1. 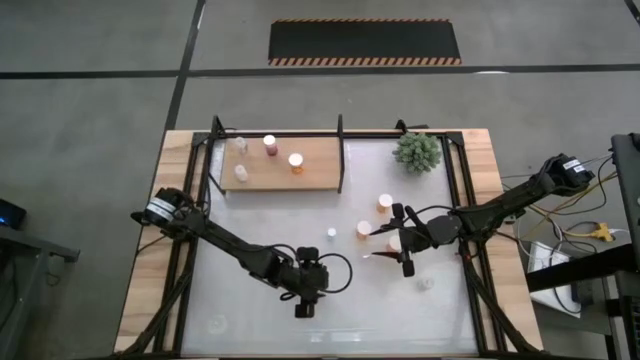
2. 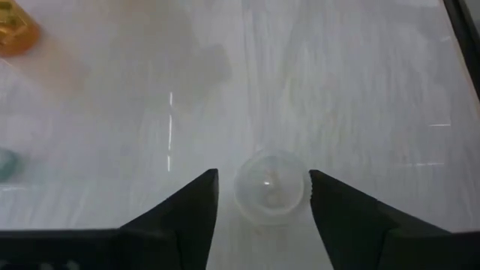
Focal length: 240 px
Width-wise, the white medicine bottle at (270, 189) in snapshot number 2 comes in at 6.0 centimeters.
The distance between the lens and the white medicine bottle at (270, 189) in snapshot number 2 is 18.2 centimeters.
